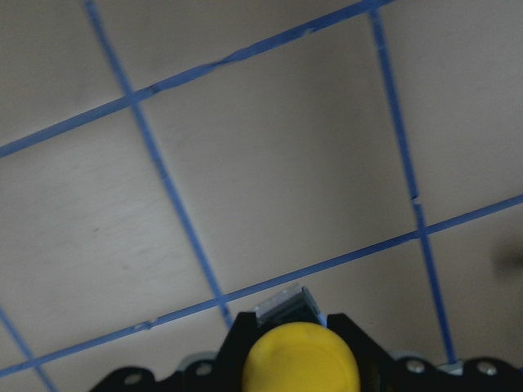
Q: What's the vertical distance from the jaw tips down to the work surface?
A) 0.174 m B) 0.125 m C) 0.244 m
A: C) 0.244 m
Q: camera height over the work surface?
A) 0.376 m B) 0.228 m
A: A) 0.376 m
